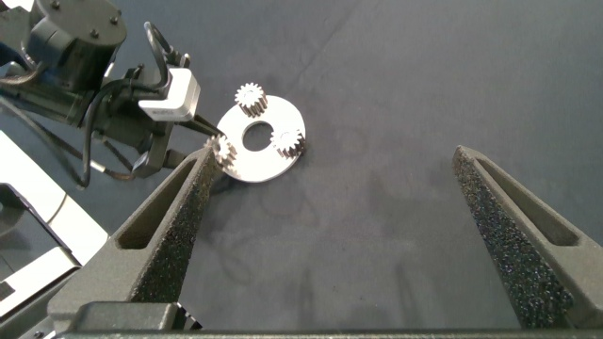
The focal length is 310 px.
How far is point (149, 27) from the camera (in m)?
0.269
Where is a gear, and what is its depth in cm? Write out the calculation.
Pixel: (250, 98)
Opposite edges: (241, 86), (263, 112)
Apparent span = √((263 − 241)² + (112 − 86)²) = 34 px
True span ≈ 4.8 cm
Depth = focal length × true span / apparent span = 310 × 4.8 / 34 = 43.8 cm
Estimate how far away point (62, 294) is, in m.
0.068
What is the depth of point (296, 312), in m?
0.358
